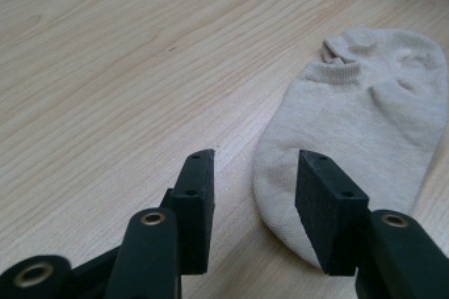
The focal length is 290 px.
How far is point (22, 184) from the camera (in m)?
0.152
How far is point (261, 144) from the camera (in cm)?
16.1
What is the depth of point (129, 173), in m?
0.155
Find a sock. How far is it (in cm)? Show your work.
Position in the image: (363, 113)
Edges: (282, 102), (422, 180)
Apparent span = √((422 − 282)² + (180 − 102)²) = 160 px
Actual span ≈ 8.7 cm
Distance = focal length × actual span / apparent span = 290 × 8.7 / 160 = 15.8 cm
